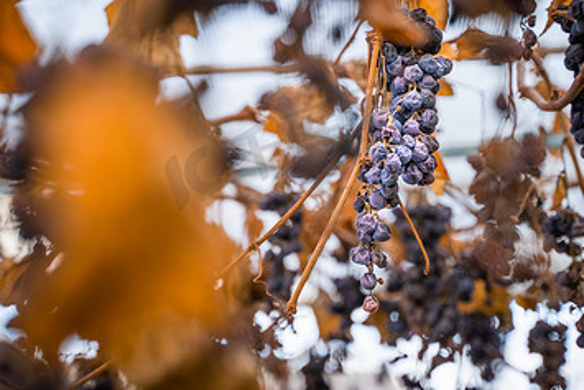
| camera range to the withered grape bunch at (400, 143) | 67.7 cm |
| range to the bare twig at (349, 178) | 68.6 cm |
| measured distance the bare twig at (349, 178) to the withered grape bunch at (400, 143) | 4.1 cm |
| excess range of the spot at pixel (418, 68) relative to the spot at pixel (139, 218) | 32.0 cm |
| the spot at pixel (459, 10) distance to camera | 96.1 cm |
| the spot at pixel (86, 142) distance from lens | 38.0 cm |
